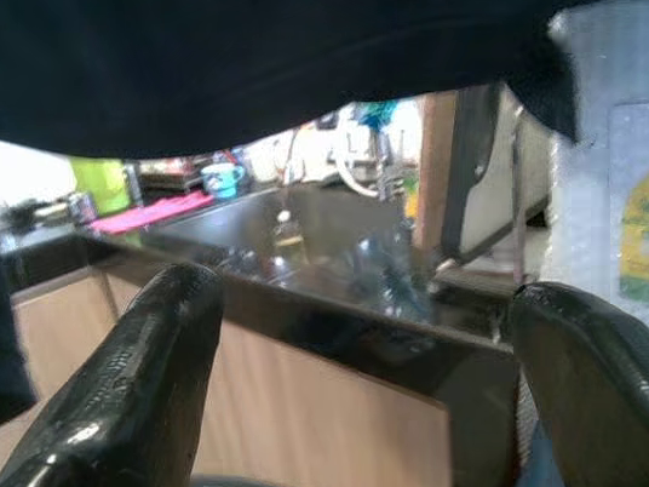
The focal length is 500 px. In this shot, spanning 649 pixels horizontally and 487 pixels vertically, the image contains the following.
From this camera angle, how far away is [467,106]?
0.415 metres

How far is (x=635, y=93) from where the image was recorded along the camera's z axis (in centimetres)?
22.1

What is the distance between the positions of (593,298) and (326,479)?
0.724 metres

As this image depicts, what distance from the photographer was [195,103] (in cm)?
19.2

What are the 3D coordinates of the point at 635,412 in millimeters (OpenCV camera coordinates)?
(40, 22, 63)

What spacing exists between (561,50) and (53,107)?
7.98 inches

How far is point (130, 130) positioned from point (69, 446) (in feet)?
0.585

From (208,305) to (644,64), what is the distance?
0.738 feet

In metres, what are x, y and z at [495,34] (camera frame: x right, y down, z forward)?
(0.056, -0.069, 0.161)

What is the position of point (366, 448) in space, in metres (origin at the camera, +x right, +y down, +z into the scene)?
(0.054, 0.267, 0.632)

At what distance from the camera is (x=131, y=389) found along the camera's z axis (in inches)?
2.36

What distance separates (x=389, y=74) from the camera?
0.178 metres

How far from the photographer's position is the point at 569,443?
0.080 m

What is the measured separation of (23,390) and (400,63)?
28.2 centimetres

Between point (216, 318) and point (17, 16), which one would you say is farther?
point (17, 16)

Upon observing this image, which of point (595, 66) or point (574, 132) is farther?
point (595, 66)

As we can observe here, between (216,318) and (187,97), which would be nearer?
(216,318)

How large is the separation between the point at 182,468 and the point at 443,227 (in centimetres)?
42.1

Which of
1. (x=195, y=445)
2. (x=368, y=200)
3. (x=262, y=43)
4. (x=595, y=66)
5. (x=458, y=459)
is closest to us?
(x=195, y=445)

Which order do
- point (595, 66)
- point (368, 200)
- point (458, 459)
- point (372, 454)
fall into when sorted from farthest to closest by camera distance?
point (368, 200), point (372, 454), point (458, 459), point (595, 66)

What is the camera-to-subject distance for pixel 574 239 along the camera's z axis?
0.872ft

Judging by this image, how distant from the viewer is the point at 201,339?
82 mm

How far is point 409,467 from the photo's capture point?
1.909ft
